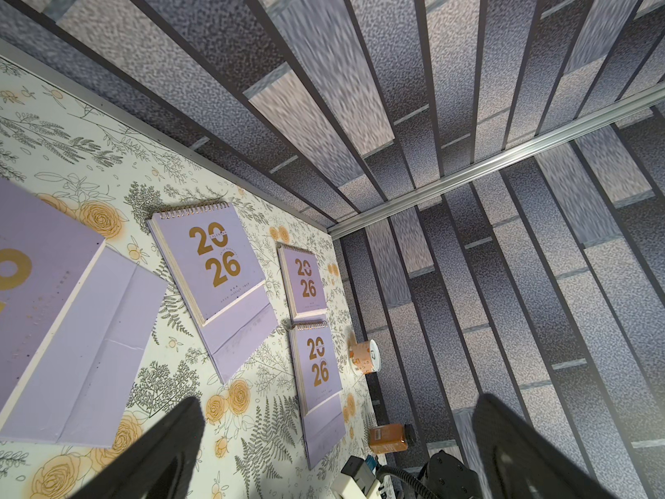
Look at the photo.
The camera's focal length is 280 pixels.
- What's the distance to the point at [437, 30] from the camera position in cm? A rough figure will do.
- about 41 cm
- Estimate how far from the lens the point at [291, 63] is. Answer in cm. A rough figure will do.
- about 39 cm
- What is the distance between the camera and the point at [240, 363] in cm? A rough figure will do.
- about 39 cm
